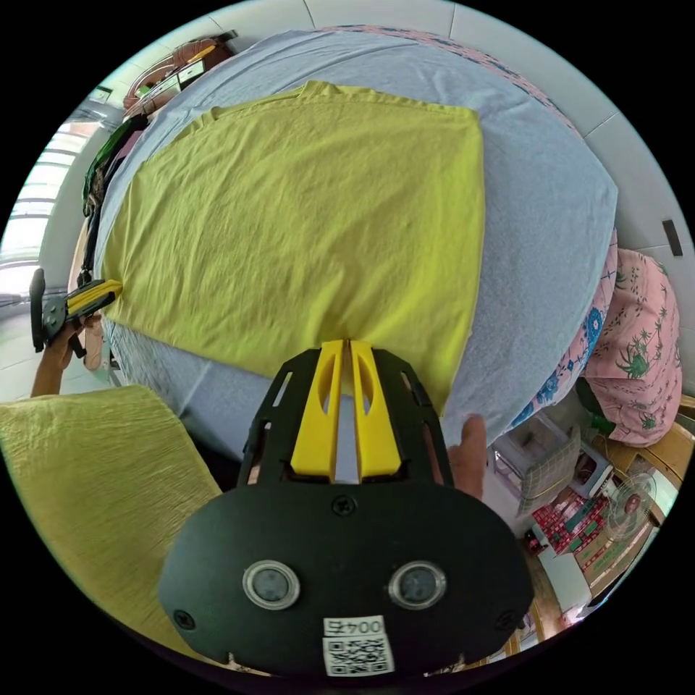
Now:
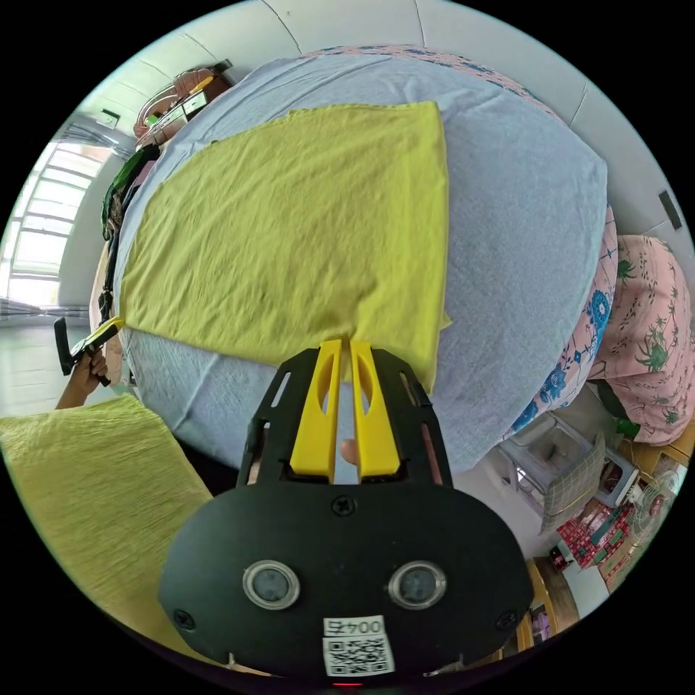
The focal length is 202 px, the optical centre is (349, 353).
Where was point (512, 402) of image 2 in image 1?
[514, 403]
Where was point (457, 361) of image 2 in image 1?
[473, 365]
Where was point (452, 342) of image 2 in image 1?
[471, 348]
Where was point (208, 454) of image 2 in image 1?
[212, 448]
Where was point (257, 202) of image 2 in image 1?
[272, 179]
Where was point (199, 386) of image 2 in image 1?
[200, 382]
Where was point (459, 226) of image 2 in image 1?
[486, 235]
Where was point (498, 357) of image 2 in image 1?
[507, 363]
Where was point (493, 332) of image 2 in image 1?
[506, 340]
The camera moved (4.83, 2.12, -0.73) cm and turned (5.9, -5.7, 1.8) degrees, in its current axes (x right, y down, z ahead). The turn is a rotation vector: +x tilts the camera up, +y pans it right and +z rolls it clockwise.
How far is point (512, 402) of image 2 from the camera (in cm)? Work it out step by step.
Match in image 1: (514, 403)
Lens distortion: too large to triangulate
Depth ~ 18.5 cm
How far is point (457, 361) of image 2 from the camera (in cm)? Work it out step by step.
Match in image 1: (473, 365)
Lens distortion: too large to triangulate
Depth ~ 19.6 cm
